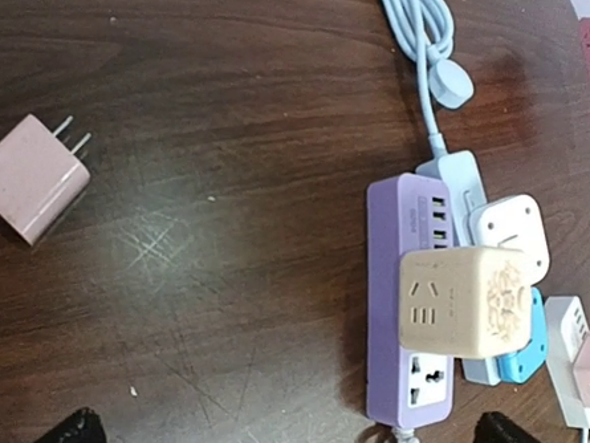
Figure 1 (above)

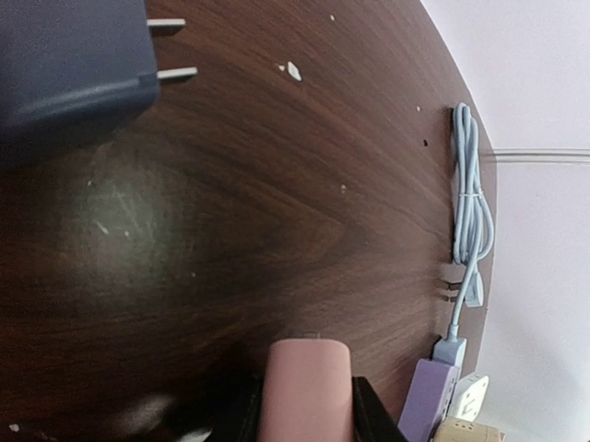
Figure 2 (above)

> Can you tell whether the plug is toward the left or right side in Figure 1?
Left.
